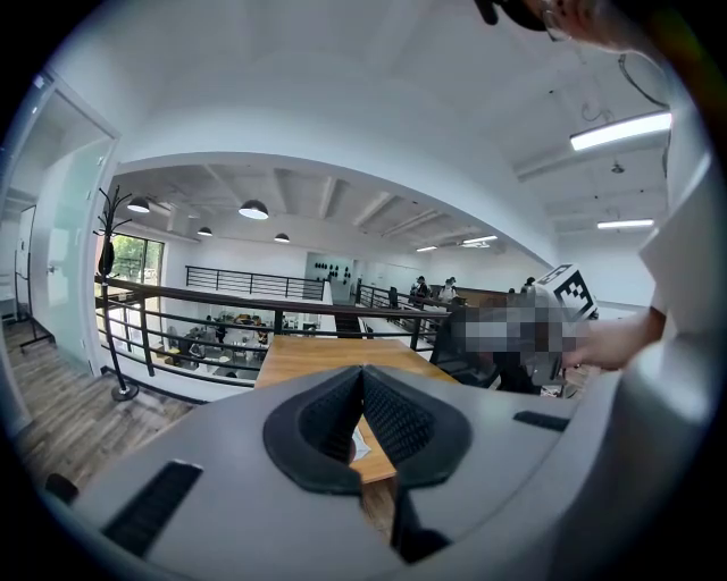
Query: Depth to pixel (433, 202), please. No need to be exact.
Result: Around 5 feet.
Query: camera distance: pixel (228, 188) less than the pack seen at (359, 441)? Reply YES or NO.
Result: NO.
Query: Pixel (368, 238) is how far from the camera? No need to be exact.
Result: Around 24 feet.
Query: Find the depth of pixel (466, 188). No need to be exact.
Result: Around 6 feet.
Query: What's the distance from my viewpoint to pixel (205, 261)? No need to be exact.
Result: Around 17 feet.
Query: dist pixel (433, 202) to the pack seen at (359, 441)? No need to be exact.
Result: Around 6 feet.
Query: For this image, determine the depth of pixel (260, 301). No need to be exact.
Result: Around 4 feet.
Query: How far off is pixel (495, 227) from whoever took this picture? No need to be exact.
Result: Around 6 feet.
